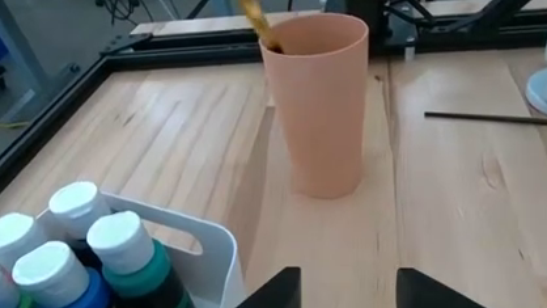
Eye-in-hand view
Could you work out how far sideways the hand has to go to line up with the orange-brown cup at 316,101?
Left by 8 mm
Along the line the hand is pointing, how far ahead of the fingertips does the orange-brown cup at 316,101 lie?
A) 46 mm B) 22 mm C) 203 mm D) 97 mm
C)
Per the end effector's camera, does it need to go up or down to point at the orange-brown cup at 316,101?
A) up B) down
A)
